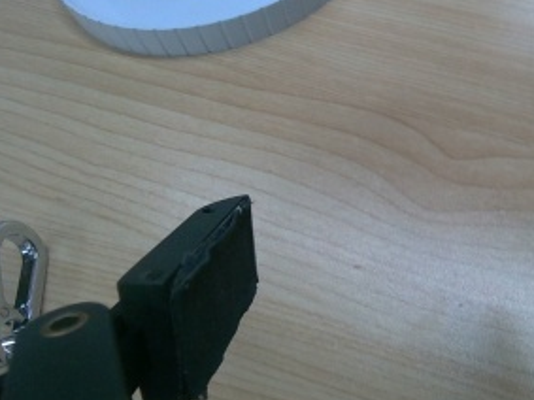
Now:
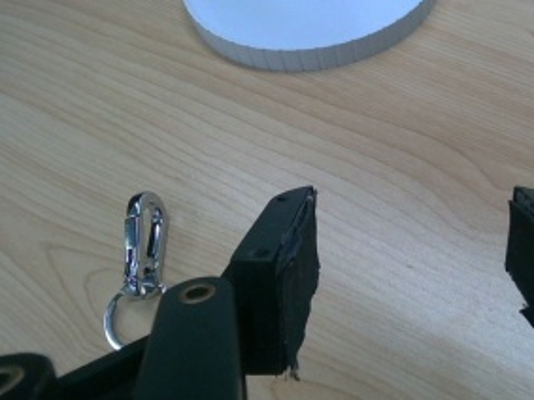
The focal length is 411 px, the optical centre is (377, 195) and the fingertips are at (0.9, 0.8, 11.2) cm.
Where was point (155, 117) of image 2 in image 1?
[27, 128]
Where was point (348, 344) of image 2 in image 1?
[287, 375]
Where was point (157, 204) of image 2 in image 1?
[26, 235]
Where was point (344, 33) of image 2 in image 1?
[251, 1]
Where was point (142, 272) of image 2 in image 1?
[3, 329]
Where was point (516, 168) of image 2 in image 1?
[469, 133]
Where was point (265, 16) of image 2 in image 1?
out of view
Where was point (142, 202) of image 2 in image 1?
out of view
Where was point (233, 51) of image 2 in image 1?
[119, 38]
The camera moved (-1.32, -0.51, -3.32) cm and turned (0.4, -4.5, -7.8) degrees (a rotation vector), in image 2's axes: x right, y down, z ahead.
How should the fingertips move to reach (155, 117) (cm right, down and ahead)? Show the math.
Same point in image 1: (27, 128)
Lens distortion: small
With the camera's turn undone = (27, 128) rotated by (-0.4, 4.5, 7.8) degrees = (91, 93)
Disparity in x = 91 - 155 = -64 px
Pixels from centre = 91 - 377 = -286 px
Depth = (focal length * move right - pixels from centre * move ahead) / disparity = (411 * (-1.32) - (-286) * (-3.32)) / (-64) = (-542.52 - 949.52) / (-64) = -1492.04 / (-64) = 23.3 cm
Right of the camera = (x - centre x) * depth / focal length = (155 - 377) * 23.3 / 411 = -12.6 cm
Down from the camera = (y - centre y) * depth / focal length = (117 - 195) * 23.3 / 411 = -4.4 cm
Offset = (right, down, depth) - fingertips = (-12.6, -4.4, 23.3) - (0.9, 0.8, 11.2) = (-13.5, -5.2, 12.1) cm
Between the fingers? no
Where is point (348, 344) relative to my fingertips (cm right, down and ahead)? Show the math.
Same point in image 1: (287, 375)
Lens distortion: small
With the camera's turn undone = (287, 375) rotated by (-0.4, 4.5, 7.8) degrees = (297, 364)
Disparity in x = 297 - 348 = -51 px
Pixels from centre = 297 - 377 = -80 px
Depth = (focal length * move right - pixels from centre * move ahead) / disparity = (411 * (-1.32) - (-80) * (-3.32)) / (-51) = (-542.52 - 265.6) / (-51) = -808.12 / (-51) = 15.8 cm
Right of the camera = (x - centre x) * depth / focal length = (348 - 377) * 15.8 / 411 = -1.1 cm
Down from the camera = (y - centre y) * depth / focal length = (344 - 195) * 15.8 / 411 = 5.7 cm
Offset = (right, down, depth) - fingertips = (-1.1, 5.7, 15.8) - (0.9, 0.8, 11.2) = (-2.0, 4.9, 4.6) cm
Between the fingers? no
